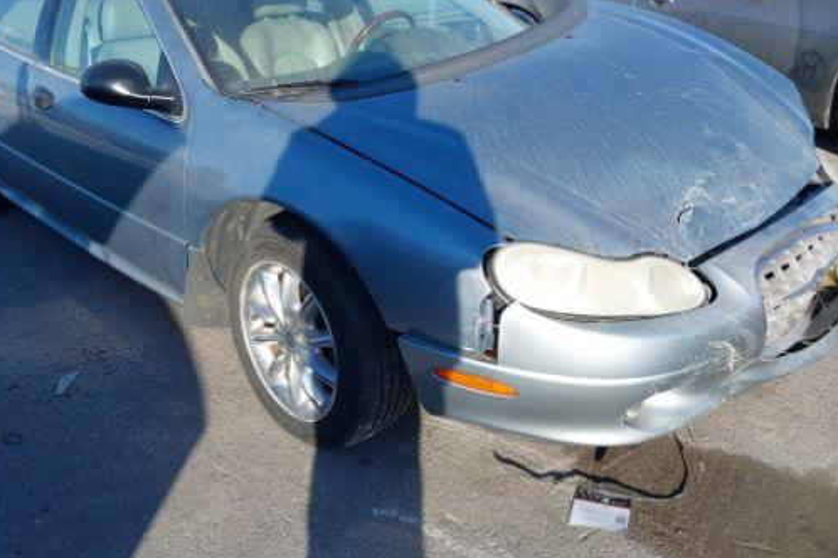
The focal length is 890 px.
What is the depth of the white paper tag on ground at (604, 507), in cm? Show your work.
Endpoints: (569, 510), (632, 510)
Actual size ≈ 18.0 cm
Apparent size = 632 - 569 = 63 px
Distance from the camera = focal length * actual size / apparent size = 890 * 18.0 / 63 = 254.3 cm
